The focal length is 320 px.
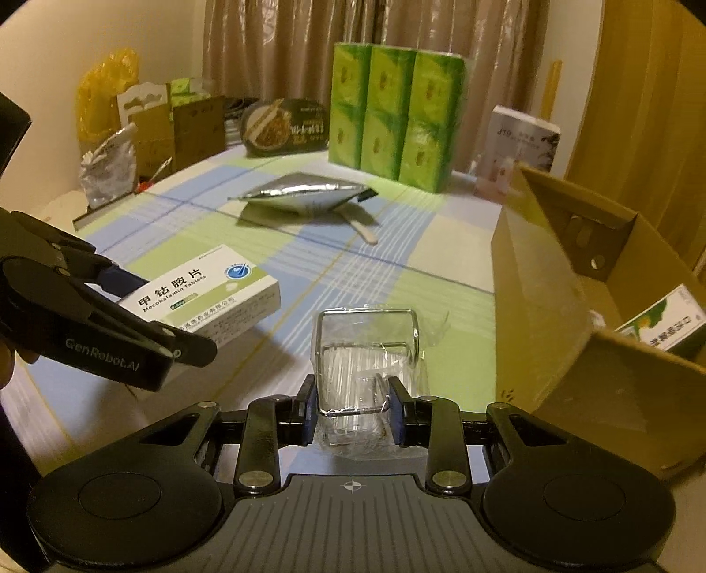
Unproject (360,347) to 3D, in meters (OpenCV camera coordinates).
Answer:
(0.005, 0.020, 0.159)

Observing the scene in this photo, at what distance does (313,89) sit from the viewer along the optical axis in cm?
140.3

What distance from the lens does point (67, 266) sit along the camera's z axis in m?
0.14

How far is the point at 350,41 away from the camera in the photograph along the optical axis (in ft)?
3.82

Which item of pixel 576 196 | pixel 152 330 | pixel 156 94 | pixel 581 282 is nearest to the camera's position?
pixel 152 330

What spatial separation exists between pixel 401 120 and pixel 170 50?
1784 mm

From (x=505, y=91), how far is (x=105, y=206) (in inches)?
63.02

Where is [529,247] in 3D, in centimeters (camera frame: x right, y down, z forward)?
(15.0, -4.8, 24.7)

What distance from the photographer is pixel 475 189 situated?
1.934 ft

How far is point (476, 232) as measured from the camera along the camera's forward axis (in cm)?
46.9

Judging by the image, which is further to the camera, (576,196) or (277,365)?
(576,196)

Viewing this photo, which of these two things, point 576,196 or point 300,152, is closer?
point 576,196

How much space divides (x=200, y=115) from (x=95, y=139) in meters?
0.57

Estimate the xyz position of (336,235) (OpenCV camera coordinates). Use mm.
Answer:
(-18, -90, 421)

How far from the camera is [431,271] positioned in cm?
37.9

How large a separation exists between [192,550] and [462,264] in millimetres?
408

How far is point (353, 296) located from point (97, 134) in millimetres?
1580

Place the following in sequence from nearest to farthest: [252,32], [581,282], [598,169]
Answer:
[581,282], [598,169], [252,32]

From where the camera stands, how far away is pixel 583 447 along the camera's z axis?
5.9 centimetres

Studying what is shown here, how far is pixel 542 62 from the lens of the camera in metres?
0.90

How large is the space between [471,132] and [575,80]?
29.99 inches

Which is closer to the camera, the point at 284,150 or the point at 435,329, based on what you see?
the point at 435,329

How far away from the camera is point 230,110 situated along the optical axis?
1.32m
